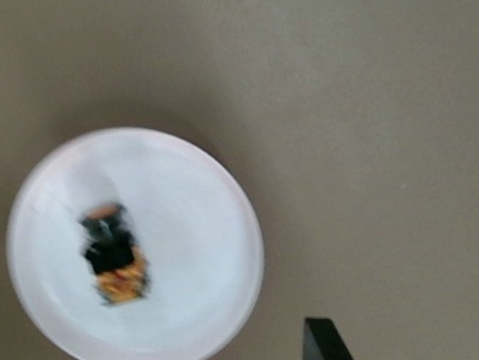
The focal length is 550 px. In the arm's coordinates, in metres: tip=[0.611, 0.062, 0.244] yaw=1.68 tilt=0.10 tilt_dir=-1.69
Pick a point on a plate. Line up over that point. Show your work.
Plate: at (194, 315)
Going straight down, the gripper lands at: (196, 184)
Error right in the image ≈ -0.003 m
Error up in the image ≈ -0.098 m
Image right, in the arm's axes = (cos(yaw), sin(yaw)) = (cos(1.68), sin(1.68)) = (-0.109, 0.994)
Image up, in the arm's axes = (-sin(yaw), cos(yaw)) = (-0.994, -0.109)
Move = error right × image right + error up × image up = -0.003 × (-0.109, 0.994) + (-0.098) × (-0.994, -0.109) = (0.098, 0.008) m
Goal = tip + move = (0.611, 0.062) + (0.098, 0.008) = (0.709, 0.070) m
Distance to move = √(0.098² + 0.008²) = 0.098 m
Lined up before the move (within 0.02 m)? 0.098 ≥ 0.02, so no
